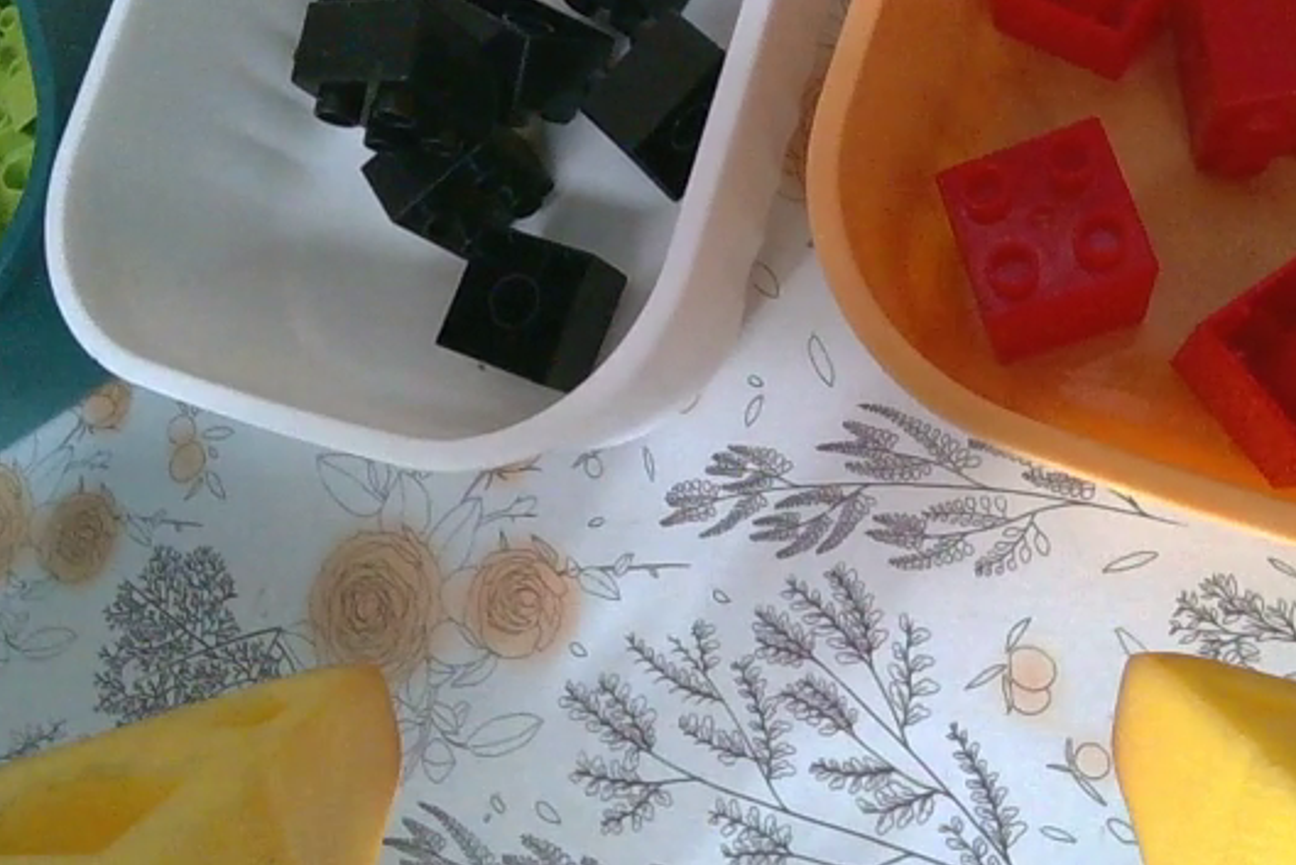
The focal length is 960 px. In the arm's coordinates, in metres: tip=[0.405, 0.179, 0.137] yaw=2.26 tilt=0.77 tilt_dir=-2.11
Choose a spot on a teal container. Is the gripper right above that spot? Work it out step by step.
Teal container: pixel (15, 334)
Going straight down, the gripper lands at: (923, 659)
Gap right in the picture ≈ -0.211 m
Gap up in the picture ≈ 0.078 m
Picture right, in the arm's axes = (cos(yaw), sin(yaw)) = (cos(2.26), sin(2.26)) = (-0.636, 0.772)
Picture up, in the arm's axes = (-sin(yaw), cos(yaw)) = (-0.772, -0.636)
Move = gap right · picture right + gap up · picture up = -0.211 · (-0.636, 0.772) + 0.078 · (-0.772, -0.636) = (0.074, -0.213) m
Goal = tip + move = (0.405, 0.179) + (0.074, -0.213) = (0.479, -0.034) m
Distance to move = √(0.074² + (-0.213)²) = 0.225 m
Lined up (within 0.02 m)? 0.225 ≥ 0.02, so no
